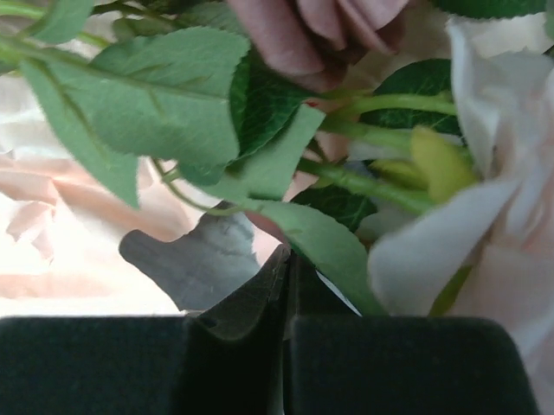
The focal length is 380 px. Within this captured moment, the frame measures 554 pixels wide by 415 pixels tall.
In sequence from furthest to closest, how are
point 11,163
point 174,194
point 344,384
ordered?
point 11,163 > point 174,194 > point 344,384

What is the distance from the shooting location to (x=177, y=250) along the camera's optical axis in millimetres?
182

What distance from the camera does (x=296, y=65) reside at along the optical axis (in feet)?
0.300

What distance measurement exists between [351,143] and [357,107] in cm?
1.0

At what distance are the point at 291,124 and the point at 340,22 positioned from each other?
2.7 centimetres

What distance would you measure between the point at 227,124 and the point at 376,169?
0.045m

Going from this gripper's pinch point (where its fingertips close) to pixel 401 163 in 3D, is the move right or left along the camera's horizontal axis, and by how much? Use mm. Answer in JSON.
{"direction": "right", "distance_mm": 29}

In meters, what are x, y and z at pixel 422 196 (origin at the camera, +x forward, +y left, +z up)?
(0.099, -0.039, 0.003)

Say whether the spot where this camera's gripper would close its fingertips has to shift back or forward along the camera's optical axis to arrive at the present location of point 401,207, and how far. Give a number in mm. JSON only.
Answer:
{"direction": "back", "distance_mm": 48}

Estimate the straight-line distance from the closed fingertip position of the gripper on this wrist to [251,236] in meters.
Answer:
0.022

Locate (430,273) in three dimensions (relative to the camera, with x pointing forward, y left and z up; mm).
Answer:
(87, -37, -16)

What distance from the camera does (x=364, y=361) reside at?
3.0 cm

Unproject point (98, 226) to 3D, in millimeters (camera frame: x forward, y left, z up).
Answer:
(191, 87, -9)

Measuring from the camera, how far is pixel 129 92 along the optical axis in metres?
0.091

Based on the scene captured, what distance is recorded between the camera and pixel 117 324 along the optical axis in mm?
34

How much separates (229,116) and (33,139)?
5.65 inches

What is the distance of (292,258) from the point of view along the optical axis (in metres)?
0.124

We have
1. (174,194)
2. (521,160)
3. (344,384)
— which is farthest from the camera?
(174,194)

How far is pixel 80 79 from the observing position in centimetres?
9.6

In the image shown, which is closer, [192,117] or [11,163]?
[192,117]

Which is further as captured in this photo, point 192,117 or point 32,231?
point 32,231

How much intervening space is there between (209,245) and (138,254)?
4.3 centimetres

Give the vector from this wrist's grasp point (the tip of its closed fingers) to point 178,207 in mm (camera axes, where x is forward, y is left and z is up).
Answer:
(19, 48, 18)

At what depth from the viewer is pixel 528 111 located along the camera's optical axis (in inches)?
3.44

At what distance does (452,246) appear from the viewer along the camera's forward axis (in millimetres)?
86

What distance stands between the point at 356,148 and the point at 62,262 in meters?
0.182

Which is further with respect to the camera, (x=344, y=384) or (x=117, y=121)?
(x=117, y=121)
